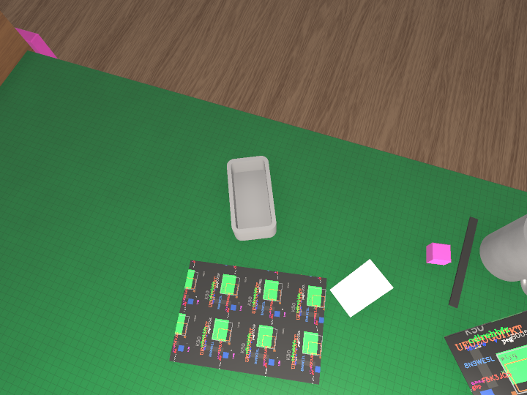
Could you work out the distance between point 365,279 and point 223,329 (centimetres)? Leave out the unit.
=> 22.1
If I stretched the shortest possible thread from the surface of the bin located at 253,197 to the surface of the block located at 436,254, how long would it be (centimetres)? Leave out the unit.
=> 24.2
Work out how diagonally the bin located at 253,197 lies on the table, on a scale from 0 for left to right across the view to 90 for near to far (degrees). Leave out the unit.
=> 84
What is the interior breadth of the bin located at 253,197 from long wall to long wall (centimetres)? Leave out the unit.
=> 5.6
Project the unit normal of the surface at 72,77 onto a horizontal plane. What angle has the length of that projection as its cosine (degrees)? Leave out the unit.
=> 90
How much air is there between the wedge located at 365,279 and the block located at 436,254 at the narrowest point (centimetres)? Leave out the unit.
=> 8.7
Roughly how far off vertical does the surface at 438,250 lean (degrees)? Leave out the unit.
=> 90
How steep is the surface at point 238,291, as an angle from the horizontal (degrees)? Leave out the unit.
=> 0
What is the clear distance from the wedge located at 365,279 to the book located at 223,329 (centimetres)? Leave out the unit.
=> 0.7
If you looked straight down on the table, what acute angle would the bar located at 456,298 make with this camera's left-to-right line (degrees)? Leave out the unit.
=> 67
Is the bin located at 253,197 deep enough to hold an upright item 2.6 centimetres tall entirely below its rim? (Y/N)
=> Y
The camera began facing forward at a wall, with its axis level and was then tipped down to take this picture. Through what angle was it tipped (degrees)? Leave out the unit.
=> 68
